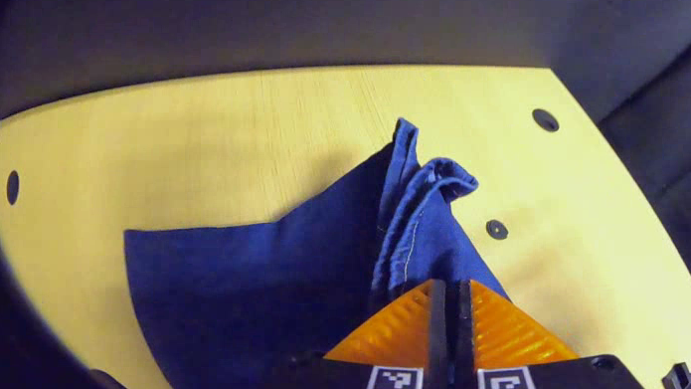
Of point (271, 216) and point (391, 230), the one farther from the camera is point (271, 216).
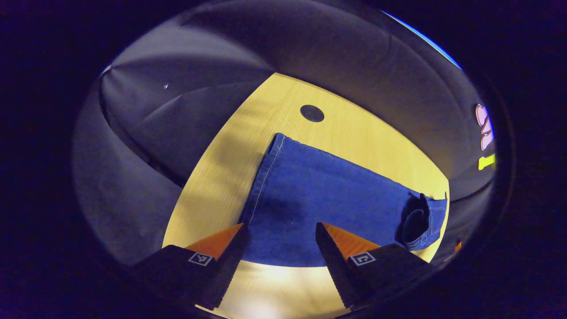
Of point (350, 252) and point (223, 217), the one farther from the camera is point (223, 217).
